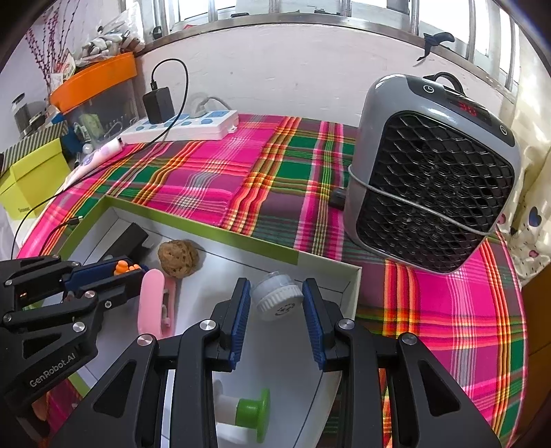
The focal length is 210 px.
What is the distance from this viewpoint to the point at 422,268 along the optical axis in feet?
0.422

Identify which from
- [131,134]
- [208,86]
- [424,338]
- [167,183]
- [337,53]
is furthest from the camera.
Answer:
[208,86]

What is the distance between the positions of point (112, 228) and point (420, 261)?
0.934ft

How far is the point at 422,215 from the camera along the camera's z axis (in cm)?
10.5

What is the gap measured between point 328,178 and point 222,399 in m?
0.222

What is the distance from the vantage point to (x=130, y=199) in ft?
0.689

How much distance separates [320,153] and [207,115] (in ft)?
0.678

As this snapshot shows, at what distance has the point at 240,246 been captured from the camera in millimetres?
135

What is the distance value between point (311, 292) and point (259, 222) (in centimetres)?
9.3

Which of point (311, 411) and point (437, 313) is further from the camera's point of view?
point (437, 313)

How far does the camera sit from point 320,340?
7.1 cm

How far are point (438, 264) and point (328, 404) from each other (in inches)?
4.74

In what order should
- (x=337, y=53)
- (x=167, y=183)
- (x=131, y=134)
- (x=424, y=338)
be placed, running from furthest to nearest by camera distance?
1. (x=131, y=134)
2. (x=337, y=53)
3. (x=167, y=183)
4. (x=424, y=338)

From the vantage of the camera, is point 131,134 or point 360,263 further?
point 131,134

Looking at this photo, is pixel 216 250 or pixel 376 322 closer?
pixel 376 322

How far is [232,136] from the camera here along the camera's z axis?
300mm

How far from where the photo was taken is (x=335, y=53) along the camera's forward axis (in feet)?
0.921

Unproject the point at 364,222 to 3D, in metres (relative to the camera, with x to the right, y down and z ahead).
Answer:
(0.060, -0.005, 0.132)

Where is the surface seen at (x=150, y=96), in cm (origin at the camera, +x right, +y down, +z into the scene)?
(-21.7, -23.6, 26.9)

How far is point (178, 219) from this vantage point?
5.48 inches

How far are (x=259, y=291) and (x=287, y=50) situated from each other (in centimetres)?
42.7

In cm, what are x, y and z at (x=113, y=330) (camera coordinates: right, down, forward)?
(-12.3, 7.6, 11.4)

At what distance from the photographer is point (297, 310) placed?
13.0 cm
